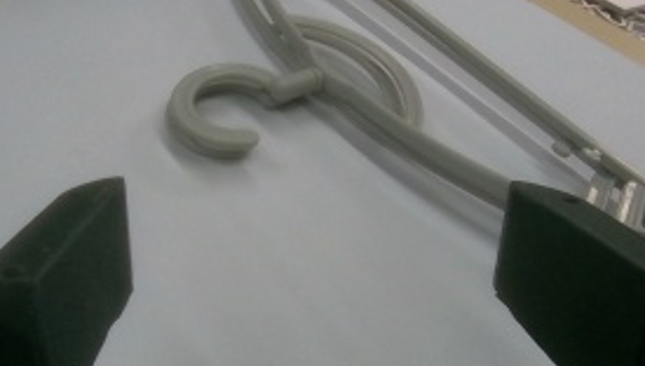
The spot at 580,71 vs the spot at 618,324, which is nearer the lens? The spot at 618,324.
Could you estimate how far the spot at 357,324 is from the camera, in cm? 20.6 cm.
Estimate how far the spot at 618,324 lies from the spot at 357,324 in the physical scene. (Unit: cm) 13.6 cm.
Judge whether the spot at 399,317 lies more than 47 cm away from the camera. No.
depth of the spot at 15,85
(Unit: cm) 25.7 cm.
